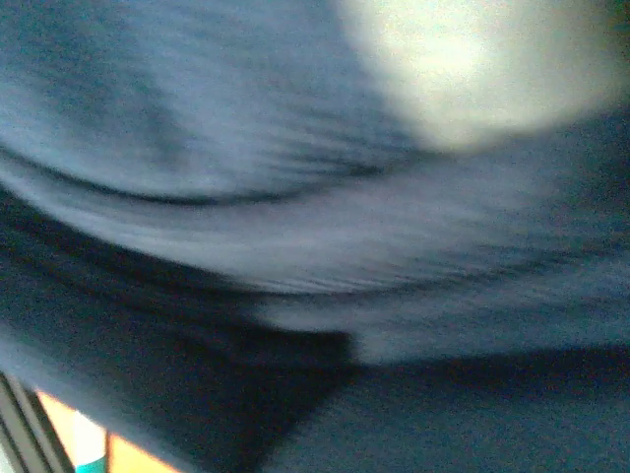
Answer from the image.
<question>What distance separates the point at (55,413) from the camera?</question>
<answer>That's 0.208 metres.</answer>
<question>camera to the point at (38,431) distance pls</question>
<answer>Maybe 0.223 metres.</answer>
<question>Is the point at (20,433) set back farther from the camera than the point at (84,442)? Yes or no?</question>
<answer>Yes</answer>
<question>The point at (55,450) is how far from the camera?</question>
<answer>It's 0.220 metres away.</answer>
